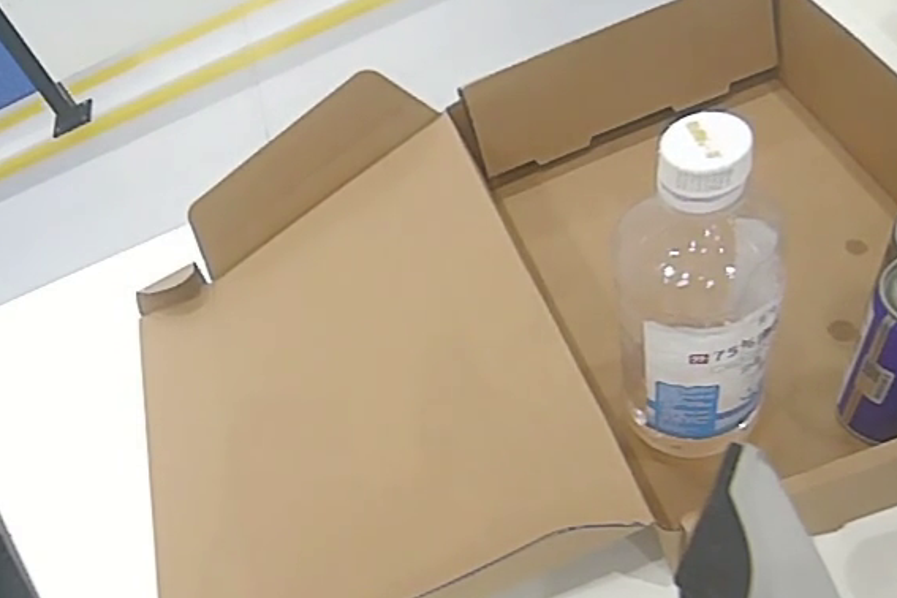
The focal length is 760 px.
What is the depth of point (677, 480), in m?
0.384
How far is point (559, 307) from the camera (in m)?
0.459
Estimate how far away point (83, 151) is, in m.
2.278
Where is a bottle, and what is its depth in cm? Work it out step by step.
Position in the image: (700, 249)
Opposite edges: (620, 290), (784, 276)
Apparent size = √((784 − 620)² + (290 − 276)²) = 165 px
Physical size ≈ 6.0 cm
Depth = focal length × physical size / apparent size = 760 × 6.0 / 165 = 27.6 cm
